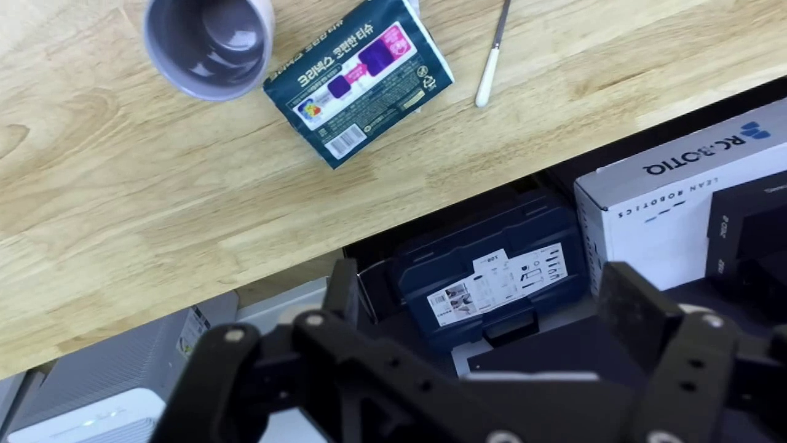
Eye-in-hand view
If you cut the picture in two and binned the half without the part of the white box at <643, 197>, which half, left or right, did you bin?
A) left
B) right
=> A) left
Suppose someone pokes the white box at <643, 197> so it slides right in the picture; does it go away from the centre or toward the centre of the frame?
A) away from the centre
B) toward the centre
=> A) away from the centre
